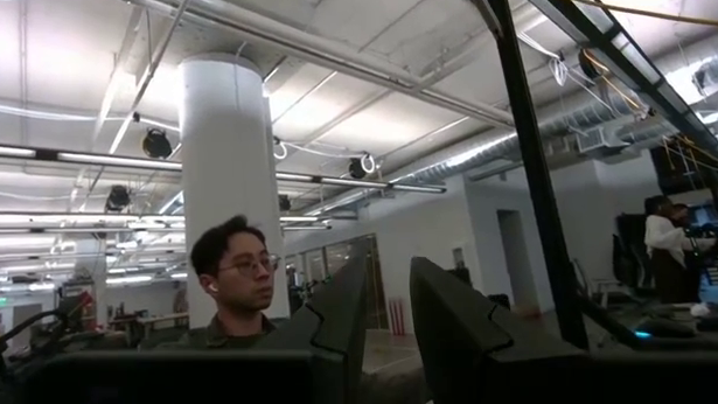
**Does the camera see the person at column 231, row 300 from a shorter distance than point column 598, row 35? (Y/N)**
Y

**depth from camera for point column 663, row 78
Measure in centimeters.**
about 295 cm

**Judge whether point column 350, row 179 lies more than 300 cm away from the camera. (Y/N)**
Y

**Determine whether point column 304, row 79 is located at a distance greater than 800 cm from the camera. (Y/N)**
N

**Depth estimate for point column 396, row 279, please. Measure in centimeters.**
about 571 cm

